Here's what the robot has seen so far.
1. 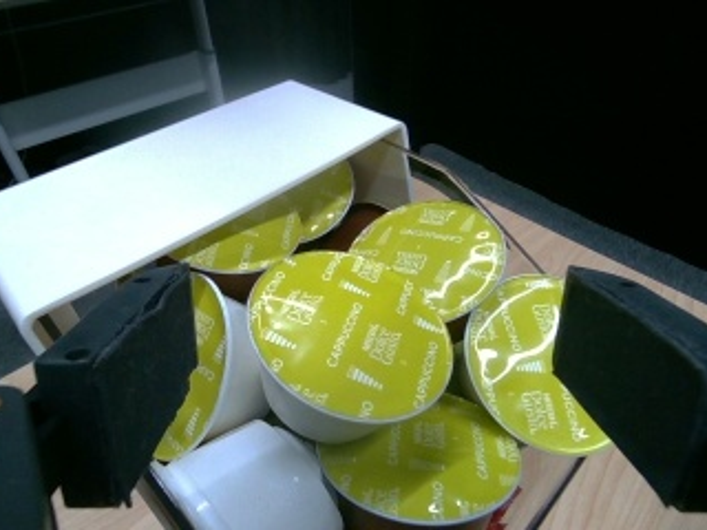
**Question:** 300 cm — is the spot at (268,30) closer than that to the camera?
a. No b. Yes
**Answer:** b

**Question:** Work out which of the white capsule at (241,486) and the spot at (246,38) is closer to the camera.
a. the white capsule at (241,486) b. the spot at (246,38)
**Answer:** a

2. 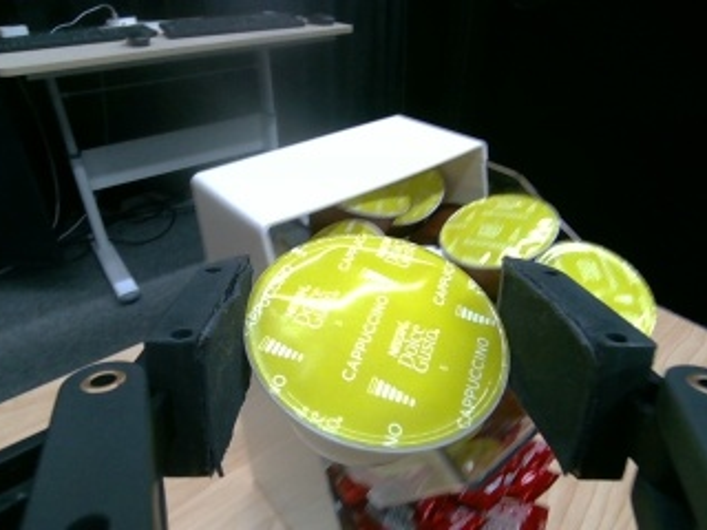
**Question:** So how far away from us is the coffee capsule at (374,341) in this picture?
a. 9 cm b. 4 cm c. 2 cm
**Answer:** a

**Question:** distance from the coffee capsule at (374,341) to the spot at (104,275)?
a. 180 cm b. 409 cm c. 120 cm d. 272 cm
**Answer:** a

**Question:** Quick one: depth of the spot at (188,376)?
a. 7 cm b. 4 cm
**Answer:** a

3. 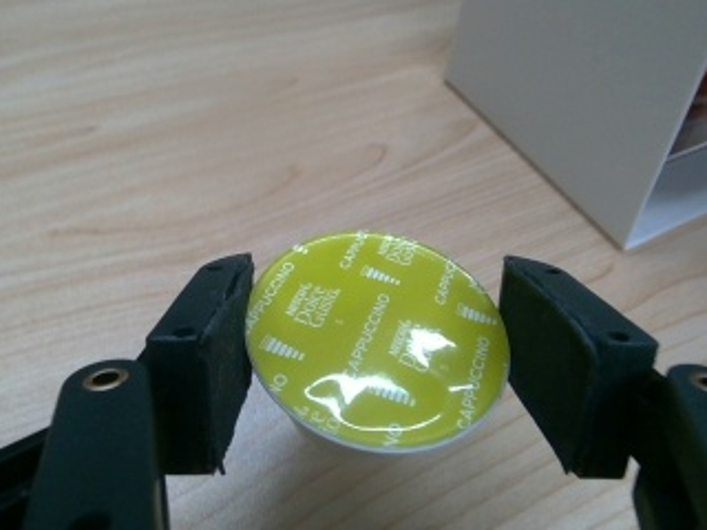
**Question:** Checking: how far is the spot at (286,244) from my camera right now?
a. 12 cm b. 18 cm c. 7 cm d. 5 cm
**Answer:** b

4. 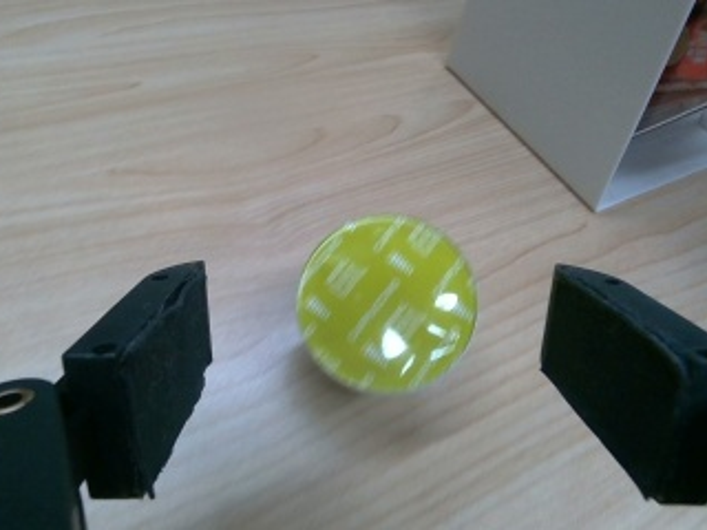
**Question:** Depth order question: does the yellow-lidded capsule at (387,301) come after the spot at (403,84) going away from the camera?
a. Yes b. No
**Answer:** b

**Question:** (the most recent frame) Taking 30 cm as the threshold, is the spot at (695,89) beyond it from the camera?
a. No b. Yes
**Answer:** a

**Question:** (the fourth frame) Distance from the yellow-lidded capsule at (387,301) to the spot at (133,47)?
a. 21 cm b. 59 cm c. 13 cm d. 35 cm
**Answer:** a

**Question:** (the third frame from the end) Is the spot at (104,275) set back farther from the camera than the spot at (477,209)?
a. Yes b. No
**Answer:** a

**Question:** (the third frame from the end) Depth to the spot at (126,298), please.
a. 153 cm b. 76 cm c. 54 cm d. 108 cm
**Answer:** a

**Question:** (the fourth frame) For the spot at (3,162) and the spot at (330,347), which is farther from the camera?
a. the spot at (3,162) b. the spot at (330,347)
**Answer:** a

